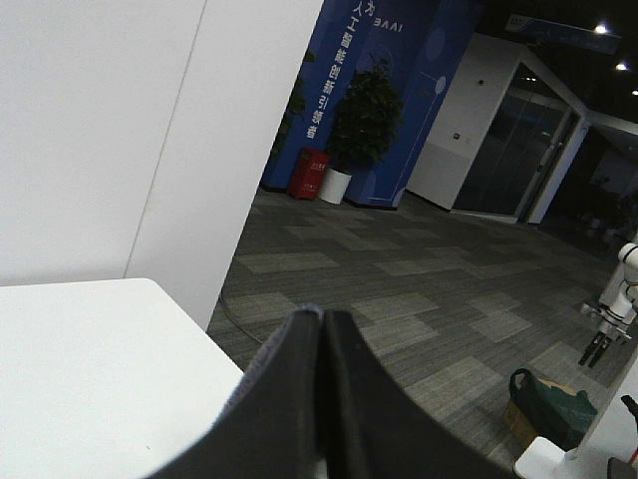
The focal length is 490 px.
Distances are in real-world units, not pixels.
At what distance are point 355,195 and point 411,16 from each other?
2223 mm

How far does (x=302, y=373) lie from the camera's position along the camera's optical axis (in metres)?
0.087

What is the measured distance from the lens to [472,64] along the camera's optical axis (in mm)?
7040

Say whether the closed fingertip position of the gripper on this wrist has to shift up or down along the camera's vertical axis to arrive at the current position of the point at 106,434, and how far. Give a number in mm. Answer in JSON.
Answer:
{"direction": "down", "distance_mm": 310}

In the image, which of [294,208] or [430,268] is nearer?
[430,268]

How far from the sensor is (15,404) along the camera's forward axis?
0.771 meters

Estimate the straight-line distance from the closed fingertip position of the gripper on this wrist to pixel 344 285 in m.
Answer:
3.493

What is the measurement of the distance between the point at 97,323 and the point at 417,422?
3.574 ft

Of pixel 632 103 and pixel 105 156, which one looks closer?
pixel 105 156

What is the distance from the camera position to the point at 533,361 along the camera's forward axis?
11.404 feet

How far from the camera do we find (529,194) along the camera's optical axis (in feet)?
26.309

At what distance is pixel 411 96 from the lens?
249.80 inches

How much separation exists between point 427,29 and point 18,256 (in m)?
5.923

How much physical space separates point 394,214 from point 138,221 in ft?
17.301

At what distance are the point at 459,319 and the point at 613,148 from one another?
5243 millimetres

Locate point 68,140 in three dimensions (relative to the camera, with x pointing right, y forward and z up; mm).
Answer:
(-512, 1021, 159)

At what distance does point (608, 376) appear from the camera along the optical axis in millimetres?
3734

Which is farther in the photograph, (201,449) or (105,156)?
(105,156)

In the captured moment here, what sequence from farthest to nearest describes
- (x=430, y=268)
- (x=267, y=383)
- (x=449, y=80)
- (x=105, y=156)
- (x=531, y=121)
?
1. (x=531, y=121)
2. (x=449, y=80)
3. (x=430, y=268)
4. (x=105, y=156)
5. (x=267, y=383)

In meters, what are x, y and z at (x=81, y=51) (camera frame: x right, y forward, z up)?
(-0.457, 0.961, 0.321)

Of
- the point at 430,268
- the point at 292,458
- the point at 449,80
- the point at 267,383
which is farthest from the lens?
the point at 449,80

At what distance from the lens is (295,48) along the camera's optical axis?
1.409 m

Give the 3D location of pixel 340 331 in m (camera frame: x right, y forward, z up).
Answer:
(0.005, 0.104, -0.024)

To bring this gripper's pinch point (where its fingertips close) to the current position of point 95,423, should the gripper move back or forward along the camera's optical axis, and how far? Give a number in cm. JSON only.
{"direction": "forward", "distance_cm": 67.3}

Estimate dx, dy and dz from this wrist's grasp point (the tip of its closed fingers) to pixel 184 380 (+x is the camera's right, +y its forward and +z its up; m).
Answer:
(-0.258, 0.844, -0.286)

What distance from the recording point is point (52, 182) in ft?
3.397

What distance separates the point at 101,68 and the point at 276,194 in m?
4.395
